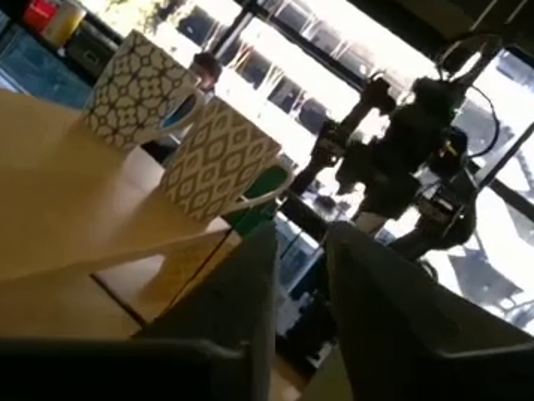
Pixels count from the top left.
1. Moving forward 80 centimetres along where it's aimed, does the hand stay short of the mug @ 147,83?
No.
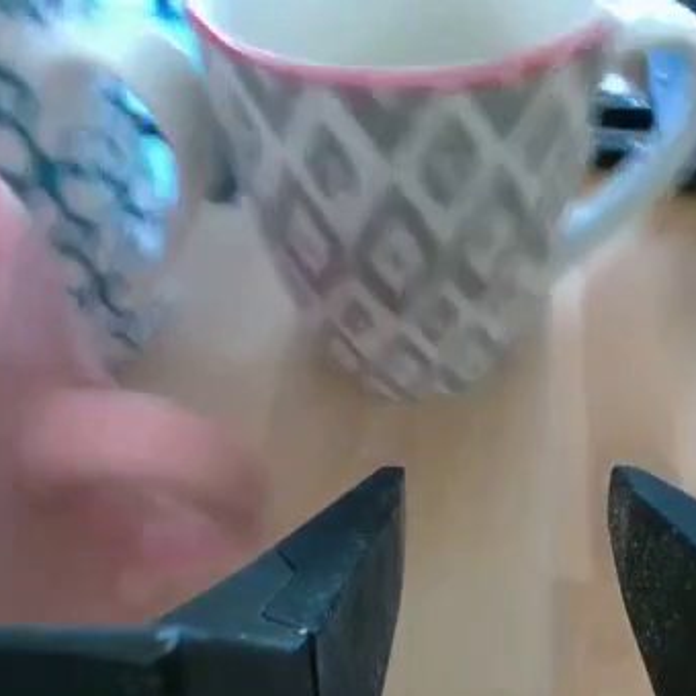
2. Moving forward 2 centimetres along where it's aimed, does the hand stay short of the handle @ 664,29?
Yes.
